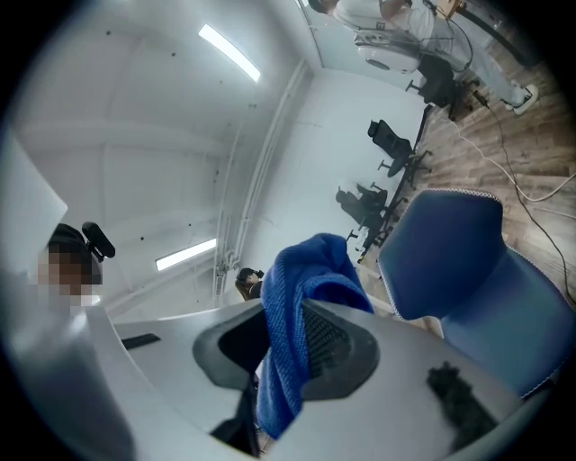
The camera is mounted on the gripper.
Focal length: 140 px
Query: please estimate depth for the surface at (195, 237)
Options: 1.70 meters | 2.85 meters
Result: 2.85 meters
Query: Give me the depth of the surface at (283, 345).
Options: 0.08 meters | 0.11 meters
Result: 0.08 meters
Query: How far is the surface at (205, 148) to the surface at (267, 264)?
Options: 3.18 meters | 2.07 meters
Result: 3.18 meters
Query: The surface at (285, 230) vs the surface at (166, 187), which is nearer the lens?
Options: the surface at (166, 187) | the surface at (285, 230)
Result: the surface at (166, 187)
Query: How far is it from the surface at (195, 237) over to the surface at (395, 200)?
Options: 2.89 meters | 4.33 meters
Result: 4.33 meters
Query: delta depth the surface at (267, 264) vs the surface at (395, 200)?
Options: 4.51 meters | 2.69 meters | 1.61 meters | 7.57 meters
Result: 1.61 meters
